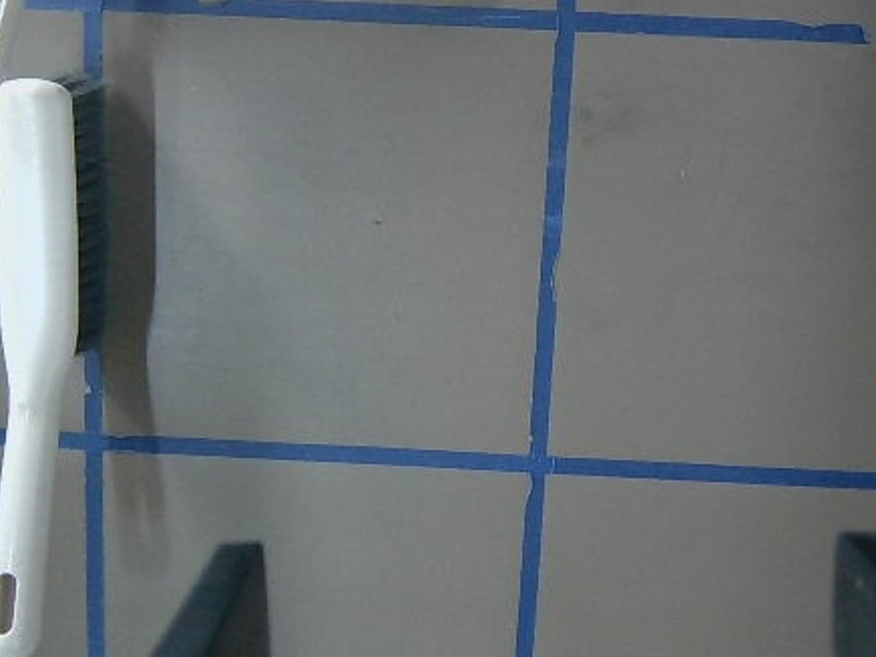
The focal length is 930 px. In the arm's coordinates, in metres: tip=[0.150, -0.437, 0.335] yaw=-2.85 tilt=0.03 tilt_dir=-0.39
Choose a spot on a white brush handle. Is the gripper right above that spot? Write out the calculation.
White brush handle: pixel (37, 226)
Going straight down, the gripper lands at: (517, 284)
Offset right in the picture ≈ -0.227 m
Offset up in the picture ≈ 0.039 m
Picture right, in the arm's axes = (cos(yaw), sin(yaw)) = (cos(-2.85), sin(-2.85)) = (-0.958, -0.287)
Picture up, in the arm's axes = (-sin(yaw), cos(yaw)) = (0.287, -0.958)
Move = offset right × picture right + offset up × picture up = -0.227 × (-0.958, -0.287) + 0.039 × (0.287, -0.958) = (0.229, 0.028) m
Goal = tip + move = (0.150, -0.437) + (0.229, 0.028) = (0.379, -0.409) m
Length of the move = √(0.229² + 0.028²) = 0.231 m
Lined up (within 0.02 m)? 0.231 ≥ 0.02, so no
